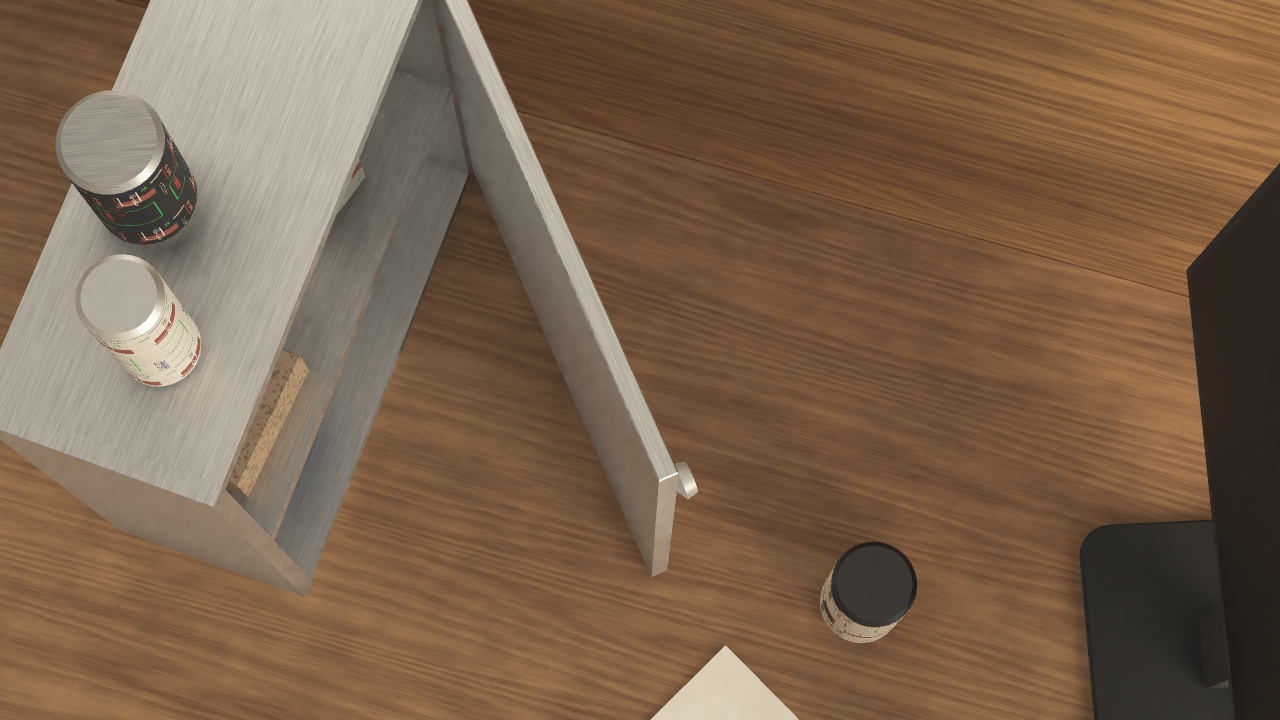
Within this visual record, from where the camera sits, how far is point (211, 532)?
1711 millimetres

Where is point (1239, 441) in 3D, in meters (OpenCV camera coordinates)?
(0.440, 0.060, 1.774)

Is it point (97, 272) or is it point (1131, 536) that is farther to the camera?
point (1131, 536)

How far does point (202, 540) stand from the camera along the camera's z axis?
1801 millimetres

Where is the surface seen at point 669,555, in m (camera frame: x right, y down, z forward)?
(0.024, 0.160, 1.984)

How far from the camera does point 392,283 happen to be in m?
2.019

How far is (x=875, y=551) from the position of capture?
6.112ft

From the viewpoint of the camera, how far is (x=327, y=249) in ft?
5.901

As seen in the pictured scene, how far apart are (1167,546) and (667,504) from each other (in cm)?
53.4

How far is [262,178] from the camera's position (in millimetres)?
1582

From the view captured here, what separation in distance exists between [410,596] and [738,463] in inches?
11.45

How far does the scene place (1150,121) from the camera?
203.4 cm

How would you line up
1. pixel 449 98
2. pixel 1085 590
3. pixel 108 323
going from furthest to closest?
pixel 1085 590
pixel 449 98
pixel 108 323

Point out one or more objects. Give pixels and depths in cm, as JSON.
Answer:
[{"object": "can", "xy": [126, 167], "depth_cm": 145.6}]

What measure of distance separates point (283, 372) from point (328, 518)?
0.898ft

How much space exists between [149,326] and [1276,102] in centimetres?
95.4

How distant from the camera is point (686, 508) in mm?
1993

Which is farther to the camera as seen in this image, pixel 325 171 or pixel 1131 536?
pixel 1131 536
